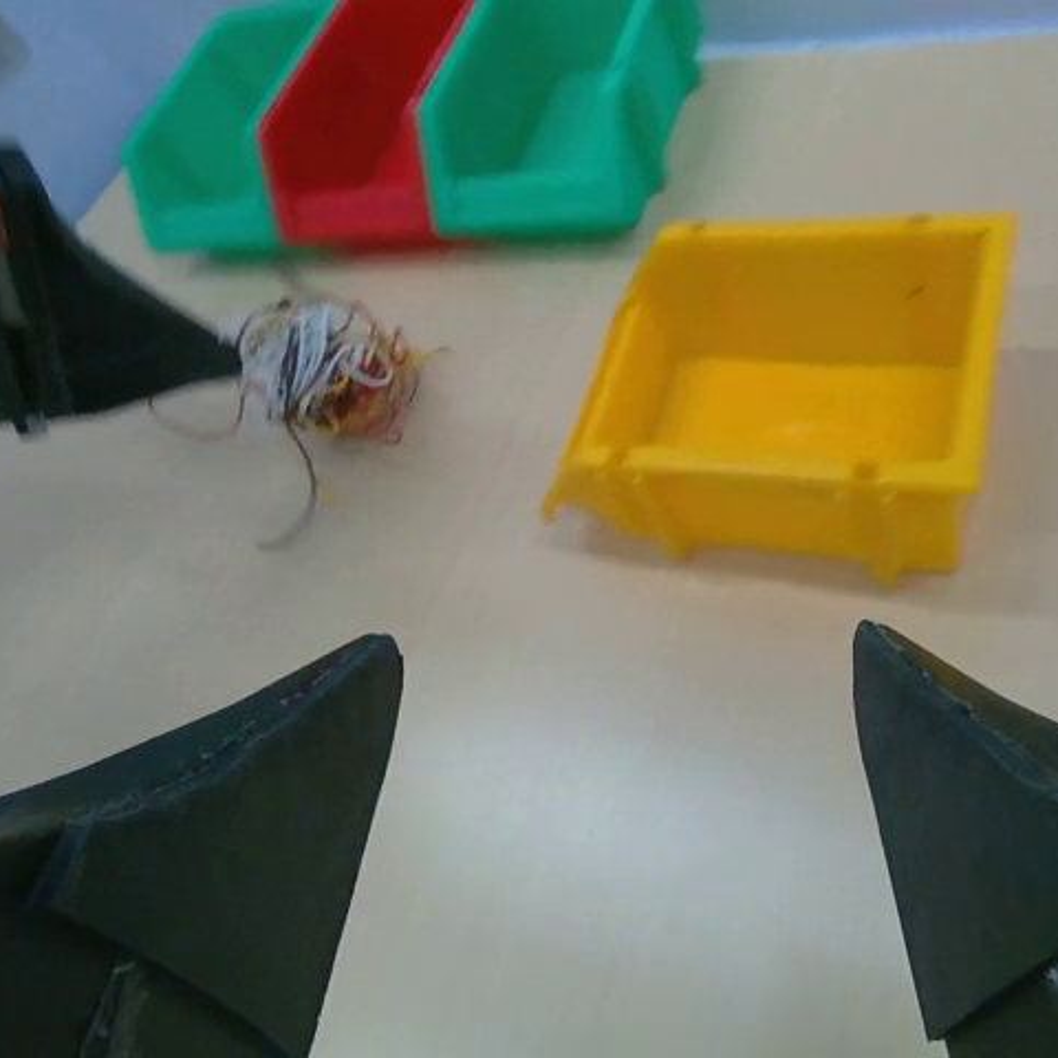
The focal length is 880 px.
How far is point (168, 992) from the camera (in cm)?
7.8
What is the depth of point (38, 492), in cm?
54.7
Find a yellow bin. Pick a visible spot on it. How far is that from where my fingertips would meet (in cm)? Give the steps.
Where the fingertips would meet: at (624, 648), depth ≈ 14.9 cm
Yellow bin: at (790, 395), depth ≈ 39.8 cm
Ahead = object depth - fingertip depth = 39.8 - 14.9 = 24.9 cm
Right of the fingertips ≈ 6.7 cm
Down from the fingertips ≈ -8.3 cm
Distance = √(ahead² + right² + down²) = √(24.9² + 6.7² + (-8.3)²) = 27.1 cm
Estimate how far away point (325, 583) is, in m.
0.434
